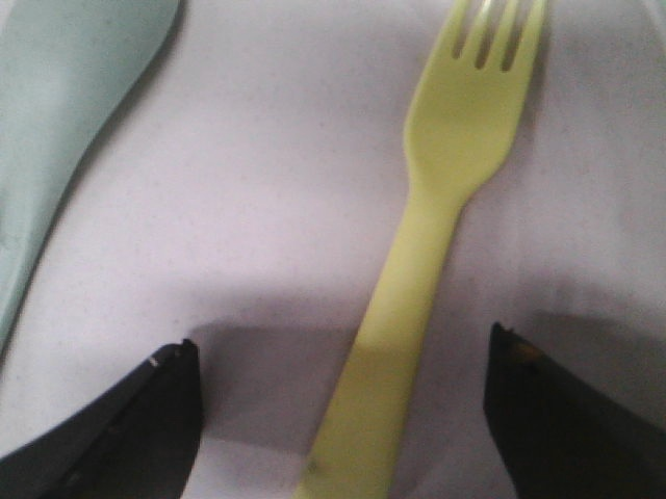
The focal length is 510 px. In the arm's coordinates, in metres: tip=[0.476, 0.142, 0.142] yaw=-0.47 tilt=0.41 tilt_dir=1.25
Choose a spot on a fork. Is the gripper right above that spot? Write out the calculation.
Fork: at (468, 101)
Spot straight below the gripper: (344, 371)
Offset right in the image: about 0.031 m
Offset up in the image: about 0.064 m
Image right, in the arm's axes = (cos(yaw), sin(yaw)) = (cos(-0.47), sin(-0.47)) = (0.892, -0.453)
Image up, in the arm's axes = (-sin(yaw), cos(yaw)) = (0.453, 0.892)
Move = offset right * image right + offset up * image up = 0.031 * (0.892, -0.453) + 0.064 * (0.453, 0.892) = (0.057, 0.043) m
Target = tip + move = (0.476, 0.142) + (0.057, 0.043) = (0.533, 0.185) m
Length of the move = sqrt(0.057^2 + 0.043^2) = 0.071 m
Lined up (within 0.02 m)? 0.071 >= 0.02, so no
